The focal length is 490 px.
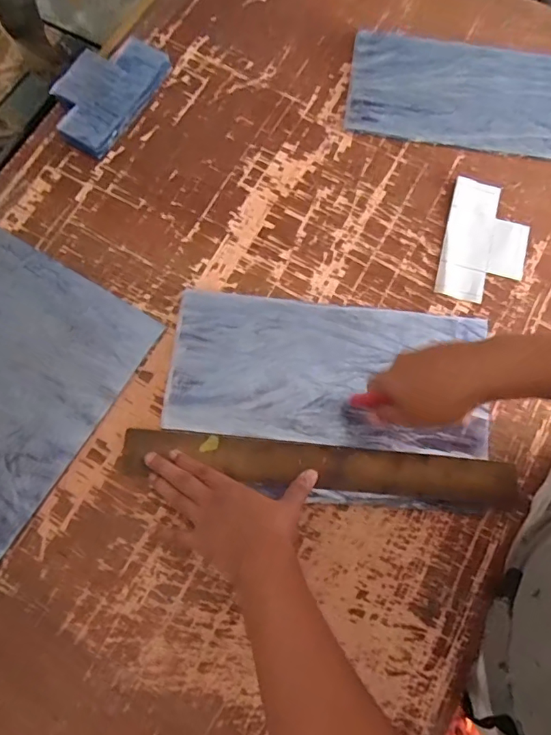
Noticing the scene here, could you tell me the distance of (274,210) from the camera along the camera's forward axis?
64.6 cm

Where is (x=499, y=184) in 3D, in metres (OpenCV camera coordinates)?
(0.303, -0.247, 0.667)

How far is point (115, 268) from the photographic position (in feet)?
2.031

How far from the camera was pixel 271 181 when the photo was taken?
25.86 inches

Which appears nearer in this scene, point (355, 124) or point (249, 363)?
point (249, 363)

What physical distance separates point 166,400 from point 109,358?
85 millimetres

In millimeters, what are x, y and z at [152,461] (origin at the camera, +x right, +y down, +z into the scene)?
(-136, 103, 543)

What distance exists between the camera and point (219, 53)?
2.326 ft

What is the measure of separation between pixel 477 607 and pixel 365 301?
36.8 cm

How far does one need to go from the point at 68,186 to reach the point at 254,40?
13.64 inches

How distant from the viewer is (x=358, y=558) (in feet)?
1.773

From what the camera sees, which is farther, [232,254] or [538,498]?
[232,254]

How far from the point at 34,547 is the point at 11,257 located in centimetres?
34.8

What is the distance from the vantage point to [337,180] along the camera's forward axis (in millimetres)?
658

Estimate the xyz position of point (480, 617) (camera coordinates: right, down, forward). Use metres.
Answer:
(0.221, 0.268, 0.528)

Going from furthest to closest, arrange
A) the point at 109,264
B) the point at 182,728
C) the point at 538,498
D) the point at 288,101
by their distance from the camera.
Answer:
the point at 288,101, the point at 109,264, the point at 538,498, the point at 182,728

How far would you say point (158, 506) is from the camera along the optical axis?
545 millimetres

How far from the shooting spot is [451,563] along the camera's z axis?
21.35 inches

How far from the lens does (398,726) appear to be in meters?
0.498

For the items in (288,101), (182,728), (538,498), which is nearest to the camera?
(182,728)

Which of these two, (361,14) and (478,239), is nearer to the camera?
(478,239)

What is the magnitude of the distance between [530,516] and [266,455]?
296 millimetres

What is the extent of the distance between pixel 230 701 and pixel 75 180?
64.6 cm
